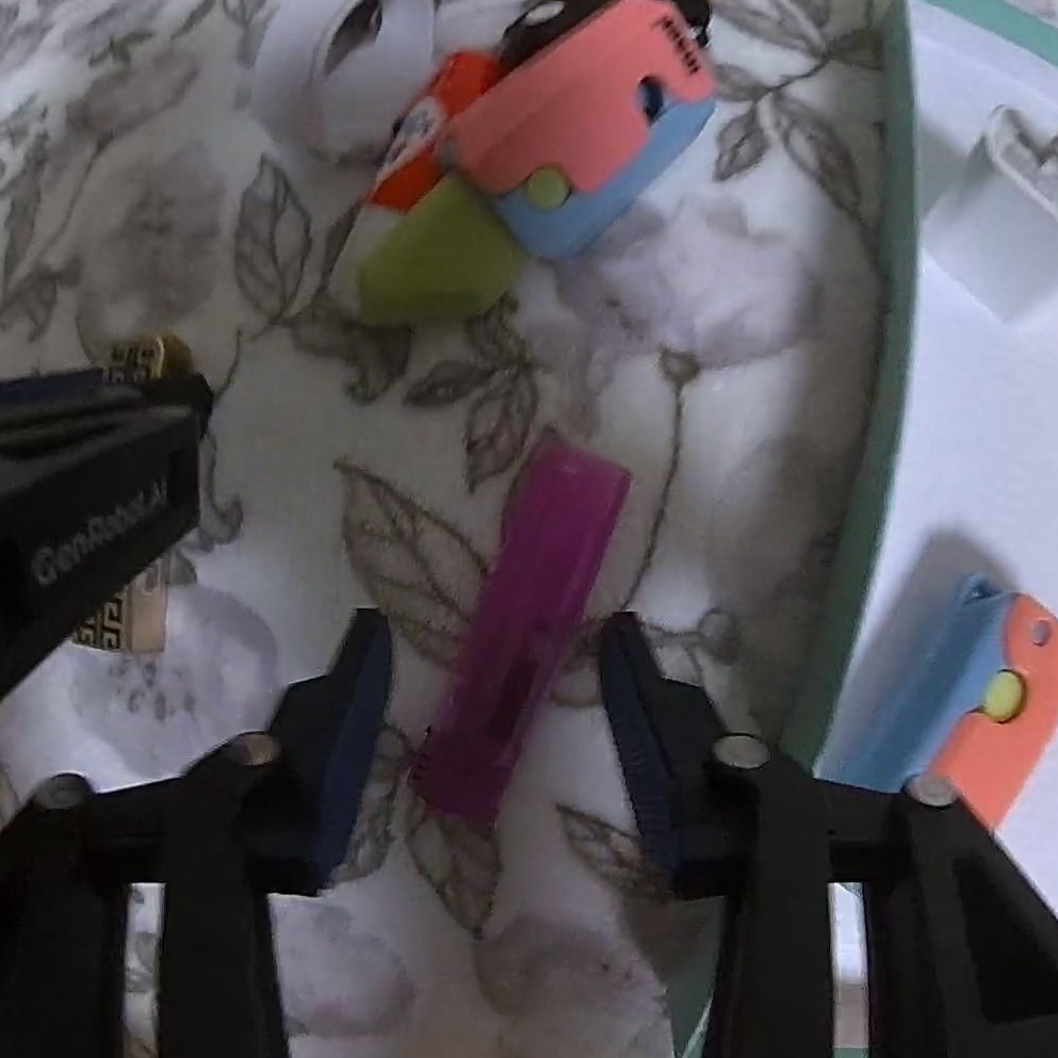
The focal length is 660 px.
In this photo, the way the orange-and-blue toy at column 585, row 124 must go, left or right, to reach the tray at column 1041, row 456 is right.
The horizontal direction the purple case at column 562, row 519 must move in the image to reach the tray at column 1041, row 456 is right.
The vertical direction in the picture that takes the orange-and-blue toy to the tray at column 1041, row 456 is down.
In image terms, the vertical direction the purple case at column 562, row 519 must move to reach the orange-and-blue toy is up.
